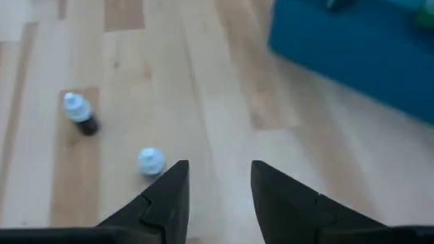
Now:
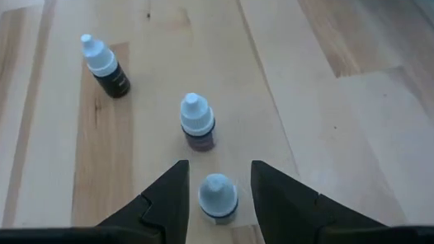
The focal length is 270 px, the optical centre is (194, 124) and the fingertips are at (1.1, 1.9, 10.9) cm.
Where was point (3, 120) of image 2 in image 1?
out of view
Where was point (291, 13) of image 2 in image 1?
[228, 74]
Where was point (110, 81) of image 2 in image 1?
[84, 124]
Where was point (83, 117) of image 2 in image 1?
[59, 151]
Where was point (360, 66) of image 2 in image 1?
[270, 122]
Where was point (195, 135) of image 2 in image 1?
[150, 175]
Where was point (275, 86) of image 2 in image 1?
[211, 135]
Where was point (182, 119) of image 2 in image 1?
[140, 163]
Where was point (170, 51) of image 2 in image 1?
[134, 98]
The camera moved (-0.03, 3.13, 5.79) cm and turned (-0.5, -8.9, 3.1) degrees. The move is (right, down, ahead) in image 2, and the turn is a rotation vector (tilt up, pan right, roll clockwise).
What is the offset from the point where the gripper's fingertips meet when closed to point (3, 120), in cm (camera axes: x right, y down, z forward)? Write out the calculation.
Same point in image 1: out of view, so can't triangulate
Estimated depth ≈ 19.6 cm
Right of the camera = (x - centre x) * depth / focal length = (3 - 194) * 19.6 / 270 = -13.9 cm
Down from the camera = (y - centre y) * depth / focal length = (120 - 124) * 19.6 / 270 = -0.3 cm
Offset = (right, down, depth) - fingertips = (-13.9, -0.3, 19.6) - (1.1, 1.9, 10.9) = (-15.0, -2.2, 8.7) cm
Between the fingers? no
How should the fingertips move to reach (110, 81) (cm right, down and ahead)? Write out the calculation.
Same point in image 1: (84, 124)
Lens distortion: small
Corrected for the turn = (84, 124) rotated by (0.5, 8.9, -3.1) degrees = (130, 126)
Disparity in y = 126 - 81 = 45 px
Pixels from centre = 126 - 124 = 2 px
Depth = (focal length * move down - pixels from centre * move ahead) / disparity = (270 * 3.13 - 2 * 5.79) / 45 = (845.1 - 11.58) / 45 = 833.52 / 45 = 18.5 cm
Right of the camera = (x - centre x) * depth / focal length = (110 - 194) * 18.5 / 270 = -5.8 cm
Down from the camera = (y - centre y) * depth / focal length = (81 - 124) * 18.5 / 270 = -2.9 cm
Offset = (right, down, depth) - fingertips = (-5.8, -2.9, 18.5) - (1.1, 1.9, 10.9) = (-6.9, -4.8, 7.6) cm
Between the fingers? no
